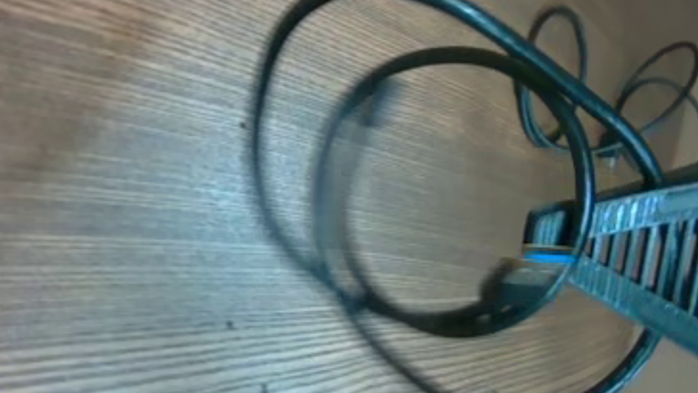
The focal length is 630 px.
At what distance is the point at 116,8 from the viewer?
25.1 centimetres

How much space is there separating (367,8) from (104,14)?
0.502 feet

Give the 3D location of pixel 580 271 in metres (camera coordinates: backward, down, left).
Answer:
(-0.180, 0.022, -0.068)

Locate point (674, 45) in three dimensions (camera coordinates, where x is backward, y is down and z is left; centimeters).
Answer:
(-73.6, -18.2, -39.1)

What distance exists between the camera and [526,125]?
1.666 ft

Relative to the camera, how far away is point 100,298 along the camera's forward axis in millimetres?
267

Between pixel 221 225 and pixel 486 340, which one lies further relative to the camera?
pixel 486 340

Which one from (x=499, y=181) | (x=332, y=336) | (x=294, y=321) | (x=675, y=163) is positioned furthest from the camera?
(x=675, y=163)

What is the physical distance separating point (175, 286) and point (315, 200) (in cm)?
9.3

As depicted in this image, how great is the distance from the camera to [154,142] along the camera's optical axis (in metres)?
0.273

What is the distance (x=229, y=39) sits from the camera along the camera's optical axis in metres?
0.291

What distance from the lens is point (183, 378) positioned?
30.7 cm

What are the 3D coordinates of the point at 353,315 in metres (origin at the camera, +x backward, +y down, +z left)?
(-0.394, 0.076, -0.003)

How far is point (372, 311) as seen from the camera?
40.7 cm

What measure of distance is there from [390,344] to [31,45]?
29.1 centimetres

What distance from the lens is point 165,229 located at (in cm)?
28.5

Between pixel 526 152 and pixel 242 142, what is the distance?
0.293m

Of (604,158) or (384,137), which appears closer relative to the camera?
(384,137)

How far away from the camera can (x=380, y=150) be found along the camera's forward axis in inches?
15.11

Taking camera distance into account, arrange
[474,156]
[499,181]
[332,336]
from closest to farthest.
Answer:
1. [332,336]
2. [474,156]
3. [499,181]

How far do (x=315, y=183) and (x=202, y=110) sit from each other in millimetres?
84

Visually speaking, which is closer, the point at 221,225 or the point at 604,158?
the point at 221,225

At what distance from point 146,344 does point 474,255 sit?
28.0cm
